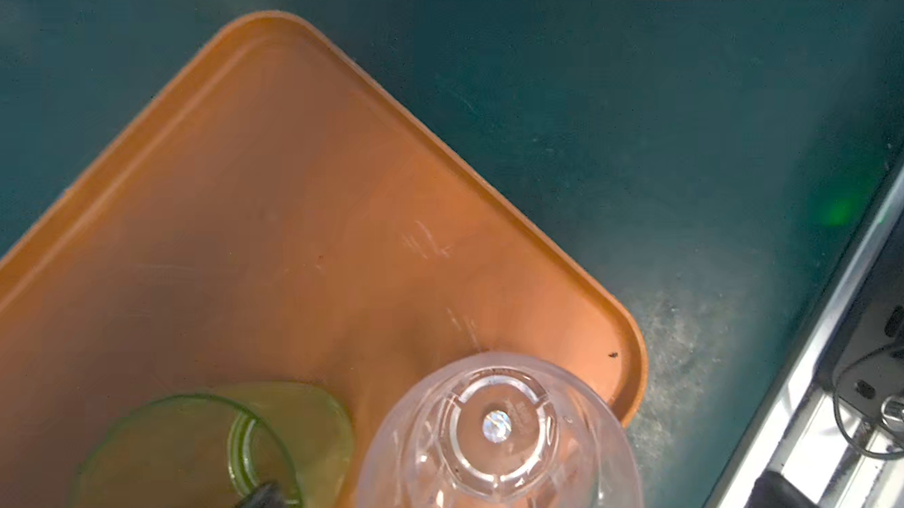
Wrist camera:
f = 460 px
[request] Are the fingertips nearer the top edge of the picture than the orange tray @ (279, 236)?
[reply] No.
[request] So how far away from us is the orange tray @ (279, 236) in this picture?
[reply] 0.228 m.
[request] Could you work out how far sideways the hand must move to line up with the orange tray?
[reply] Left 0.114 m.
